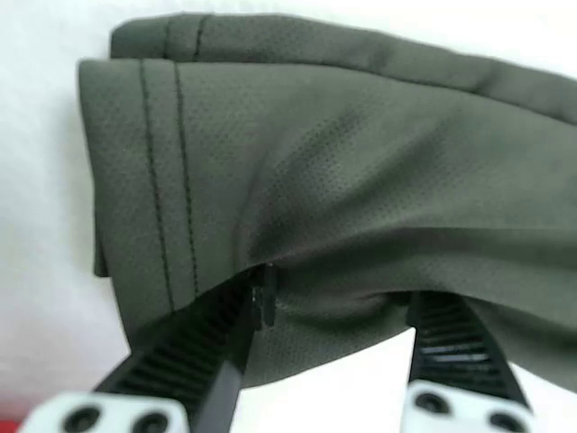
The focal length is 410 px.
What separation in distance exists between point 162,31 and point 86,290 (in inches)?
2.92

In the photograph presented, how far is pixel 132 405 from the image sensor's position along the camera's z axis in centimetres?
7.3

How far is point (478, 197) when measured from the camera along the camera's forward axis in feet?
0.346

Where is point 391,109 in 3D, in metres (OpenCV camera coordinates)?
(0.025, -0.026, 0.100)

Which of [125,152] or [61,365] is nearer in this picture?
[125,152]

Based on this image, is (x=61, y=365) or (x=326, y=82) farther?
(x=61, y=365)

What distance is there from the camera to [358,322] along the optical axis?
0.123 m

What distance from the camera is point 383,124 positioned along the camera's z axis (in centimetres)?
10.0

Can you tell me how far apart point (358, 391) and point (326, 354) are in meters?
0.029

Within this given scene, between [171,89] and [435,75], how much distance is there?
64 millimetres

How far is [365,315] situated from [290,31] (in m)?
0.081

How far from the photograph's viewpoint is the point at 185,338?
0.310ft

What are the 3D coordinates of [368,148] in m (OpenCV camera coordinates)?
(0.020, -0.017, 0.101)

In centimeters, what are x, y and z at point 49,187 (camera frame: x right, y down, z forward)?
(-6.3, -0.8, 10.7)

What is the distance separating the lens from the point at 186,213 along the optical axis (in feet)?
0.335

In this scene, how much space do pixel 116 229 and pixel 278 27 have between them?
0.061 metres

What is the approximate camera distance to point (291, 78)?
0.095 meters

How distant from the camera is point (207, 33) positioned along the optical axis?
0.094 m

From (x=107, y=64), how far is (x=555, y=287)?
0.135 meters

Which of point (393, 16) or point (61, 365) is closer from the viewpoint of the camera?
point (393, 16)

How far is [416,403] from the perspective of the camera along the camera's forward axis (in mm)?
75
